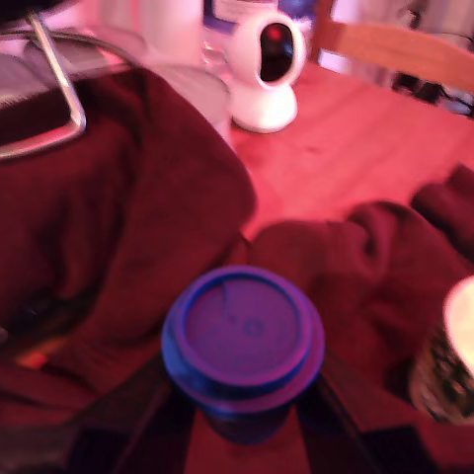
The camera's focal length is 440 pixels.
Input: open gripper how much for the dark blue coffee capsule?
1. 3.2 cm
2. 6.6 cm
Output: 1
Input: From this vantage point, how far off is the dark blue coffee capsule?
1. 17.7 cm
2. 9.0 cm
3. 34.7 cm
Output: 2
